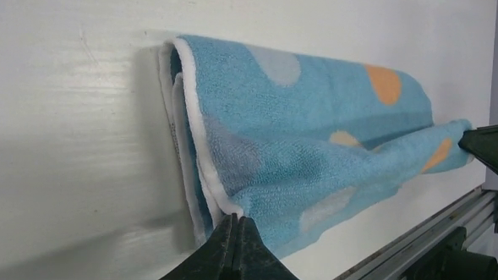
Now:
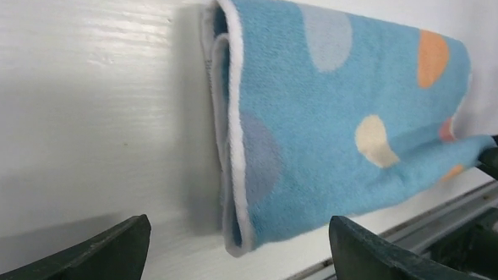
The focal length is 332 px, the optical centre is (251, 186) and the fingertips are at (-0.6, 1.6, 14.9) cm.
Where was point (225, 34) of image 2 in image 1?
[180, 73]
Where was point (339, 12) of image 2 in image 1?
[287, 52]
